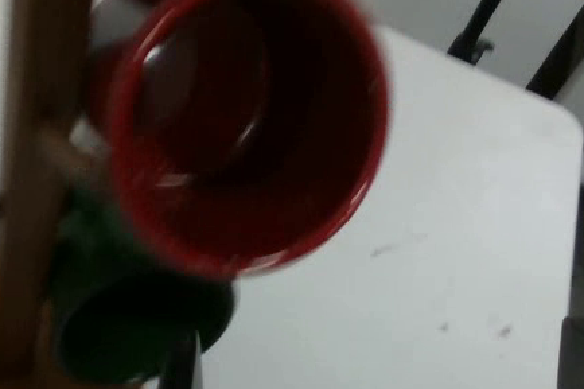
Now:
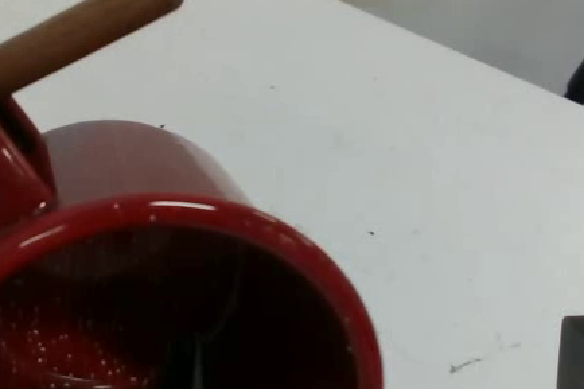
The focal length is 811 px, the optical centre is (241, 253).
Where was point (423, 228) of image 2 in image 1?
hidden
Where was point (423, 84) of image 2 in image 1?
hidden
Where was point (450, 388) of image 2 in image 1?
[374, 266]
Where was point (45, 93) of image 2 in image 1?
hidden
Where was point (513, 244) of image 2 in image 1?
[414, 165]
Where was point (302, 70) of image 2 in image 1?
hidden
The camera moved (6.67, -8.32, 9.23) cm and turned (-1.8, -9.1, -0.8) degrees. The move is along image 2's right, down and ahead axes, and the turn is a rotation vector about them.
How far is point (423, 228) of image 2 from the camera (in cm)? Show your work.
In image 1: hidden, so can't triangulate
Depth ≈ 53.6 cm
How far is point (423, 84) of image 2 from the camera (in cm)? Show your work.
In image 1: hidden, so can't triangulate
Depth ≈ 61.8 cm
